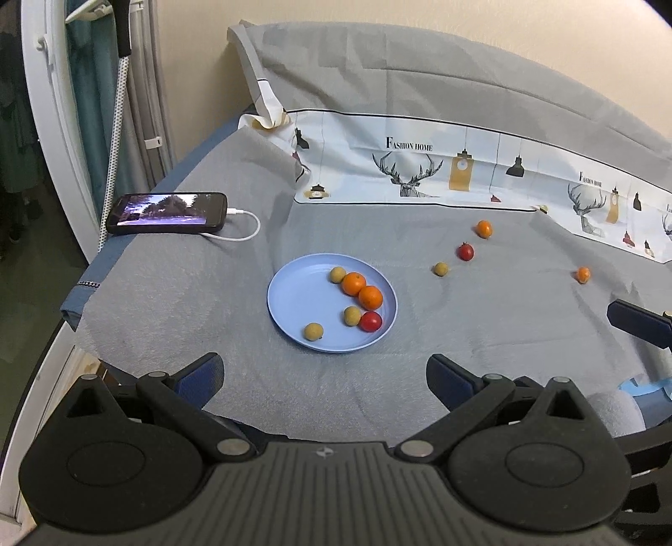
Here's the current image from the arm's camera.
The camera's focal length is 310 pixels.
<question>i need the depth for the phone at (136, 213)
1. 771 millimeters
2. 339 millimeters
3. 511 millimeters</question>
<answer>2</answer>
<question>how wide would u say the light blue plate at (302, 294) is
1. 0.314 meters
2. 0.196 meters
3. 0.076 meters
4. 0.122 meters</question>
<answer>2</answer>
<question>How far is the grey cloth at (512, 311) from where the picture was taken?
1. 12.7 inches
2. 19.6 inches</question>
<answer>2</answer>
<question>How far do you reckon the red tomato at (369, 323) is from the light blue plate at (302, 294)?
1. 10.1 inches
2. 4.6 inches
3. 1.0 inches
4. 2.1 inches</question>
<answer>2</answer>
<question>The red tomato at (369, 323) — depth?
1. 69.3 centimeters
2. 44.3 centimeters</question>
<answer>2</answer>
